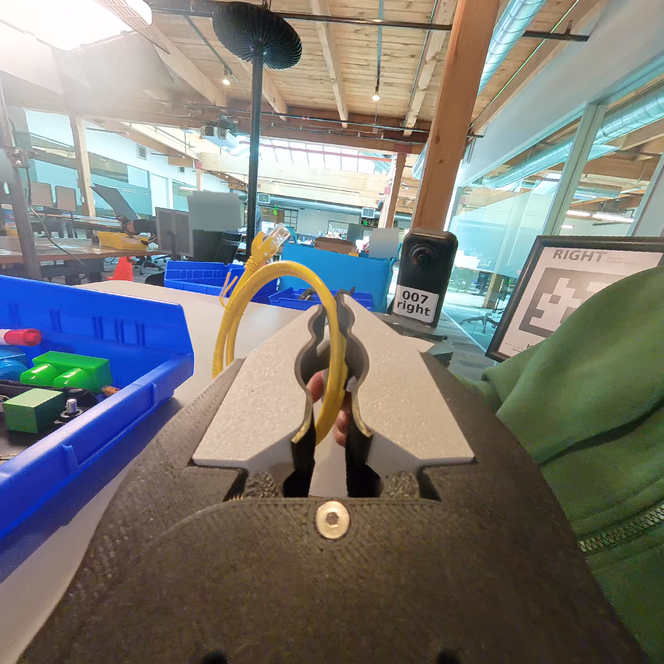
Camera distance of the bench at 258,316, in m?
~0.627 m
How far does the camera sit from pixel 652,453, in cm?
~18.8 cm
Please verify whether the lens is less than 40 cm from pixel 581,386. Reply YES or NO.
YES
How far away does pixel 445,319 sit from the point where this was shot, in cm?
~469.9 cm
